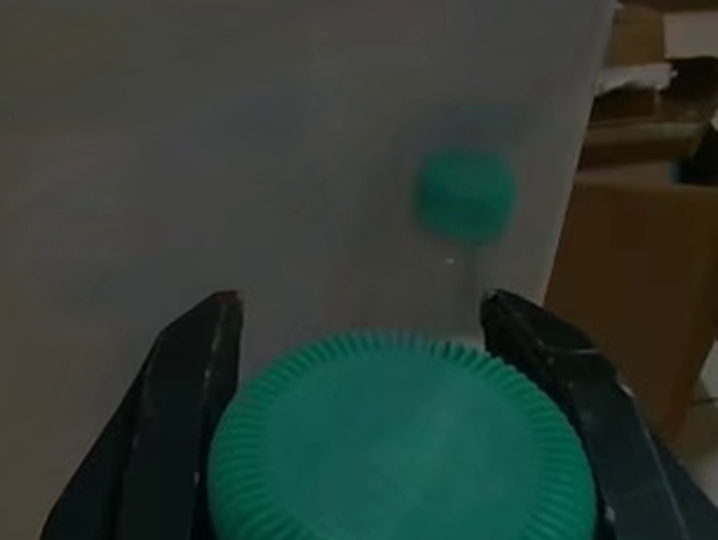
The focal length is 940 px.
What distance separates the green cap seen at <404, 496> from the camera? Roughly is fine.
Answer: 7 centimetres
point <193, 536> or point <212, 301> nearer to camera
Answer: Point <193, 536>
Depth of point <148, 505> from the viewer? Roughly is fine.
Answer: 7 centimetres
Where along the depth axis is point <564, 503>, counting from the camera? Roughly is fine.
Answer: 7 centimetres
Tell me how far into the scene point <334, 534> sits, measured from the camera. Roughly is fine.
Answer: 7 centimetres
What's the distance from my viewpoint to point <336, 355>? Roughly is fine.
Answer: 8 centimetres
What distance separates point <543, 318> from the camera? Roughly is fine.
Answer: 10 centimetres
